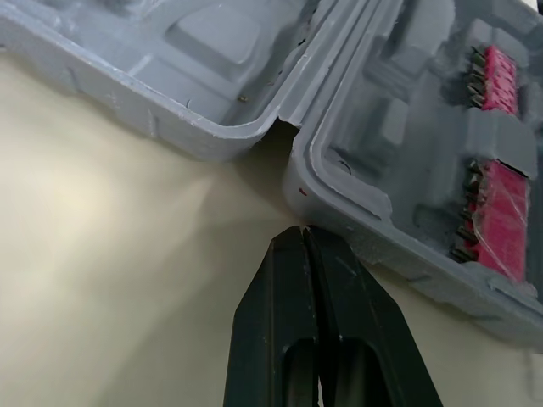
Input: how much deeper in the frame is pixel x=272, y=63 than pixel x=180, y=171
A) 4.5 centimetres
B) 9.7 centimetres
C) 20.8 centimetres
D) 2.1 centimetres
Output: D
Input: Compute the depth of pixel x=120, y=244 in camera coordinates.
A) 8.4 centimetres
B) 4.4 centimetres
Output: A
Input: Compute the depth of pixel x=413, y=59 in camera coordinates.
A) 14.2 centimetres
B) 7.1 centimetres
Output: A
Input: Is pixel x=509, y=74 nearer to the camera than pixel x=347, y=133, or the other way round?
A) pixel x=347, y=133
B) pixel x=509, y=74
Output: A
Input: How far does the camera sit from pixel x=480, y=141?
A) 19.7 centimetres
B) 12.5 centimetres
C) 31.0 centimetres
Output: B
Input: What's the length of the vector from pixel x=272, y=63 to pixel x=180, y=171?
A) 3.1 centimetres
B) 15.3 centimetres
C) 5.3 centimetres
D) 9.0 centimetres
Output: C
